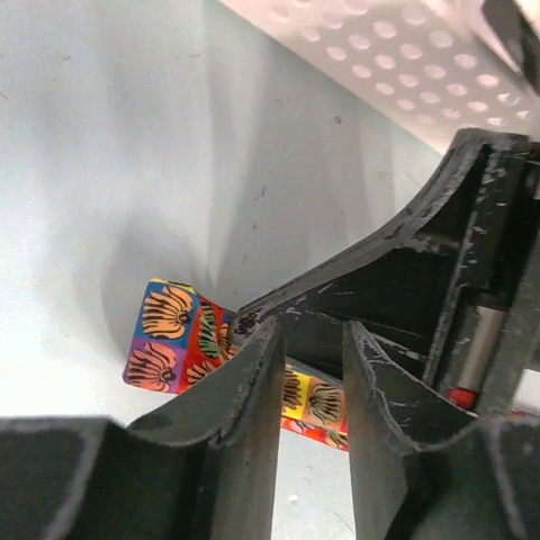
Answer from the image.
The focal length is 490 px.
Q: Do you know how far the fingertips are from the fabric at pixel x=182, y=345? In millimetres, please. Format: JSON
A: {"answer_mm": 47}
